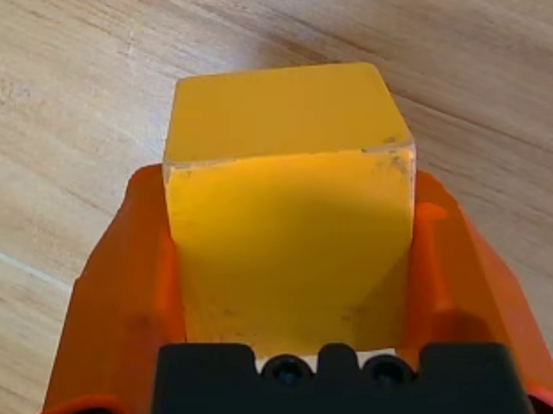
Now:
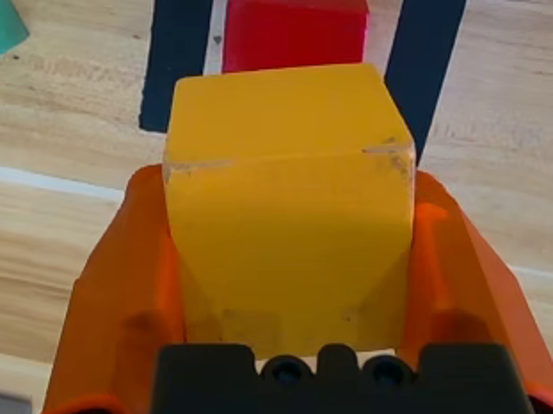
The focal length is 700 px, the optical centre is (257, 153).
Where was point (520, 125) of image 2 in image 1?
[9, 73]
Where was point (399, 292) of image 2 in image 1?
moved
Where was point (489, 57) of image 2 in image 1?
out of view
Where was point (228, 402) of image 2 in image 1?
on the gripper
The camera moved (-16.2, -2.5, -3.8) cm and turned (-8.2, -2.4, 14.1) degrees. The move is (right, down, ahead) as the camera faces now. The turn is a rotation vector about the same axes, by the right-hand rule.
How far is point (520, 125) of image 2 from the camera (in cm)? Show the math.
Match in image 1: (9, 73)
Lens distortion: small
Without the rotation = (9, 73) rotated by (8.2, 2.4, -14.1) degrees = (12, 33)
Disparity in x = 12 − 520 = -508 px
Pixels from centre = 12 − 257 = -245 px
Depth = (focal length × move right − pixels from centre × move ahead) / disparity = (700 × (-16.2) − (-245) × (-3.8)) / (-508) = (-11340 − 931) / (-508) = -12271 / (-508) = 24.2 cm
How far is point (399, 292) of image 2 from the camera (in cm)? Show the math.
Match in image 1: it moved, so can't triangulate
Estimated depth ≈ 12.2 cm
